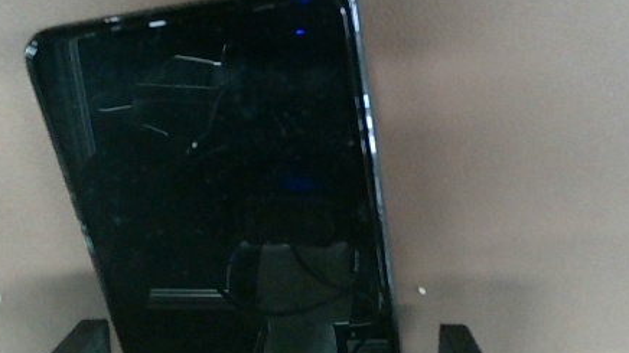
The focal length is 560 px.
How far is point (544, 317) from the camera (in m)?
0.16
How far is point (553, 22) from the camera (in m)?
0.13
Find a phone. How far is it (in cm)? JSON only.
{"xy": [212, 123], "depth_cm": 12.1}
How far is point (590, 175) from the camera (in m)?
0.14
